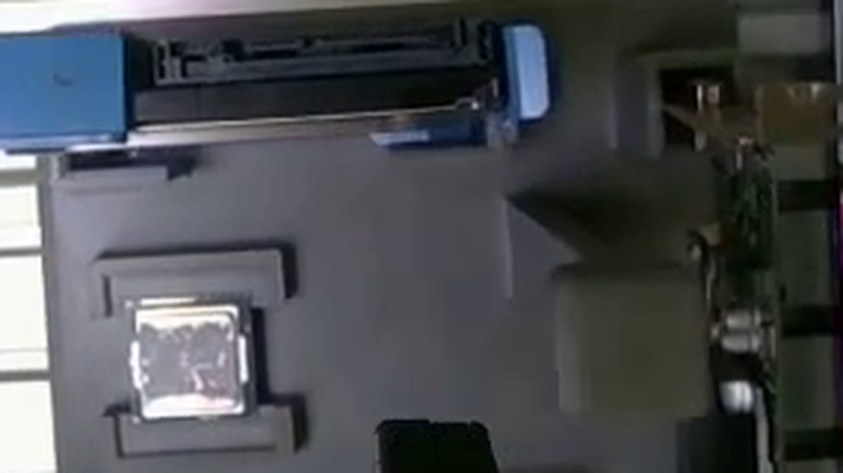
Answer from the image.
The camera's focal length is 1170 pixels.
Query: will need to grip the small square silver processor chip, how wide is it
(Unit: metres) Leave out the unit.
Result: 0.035
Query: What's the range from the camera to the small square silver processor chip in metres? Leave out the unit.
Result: 0.344
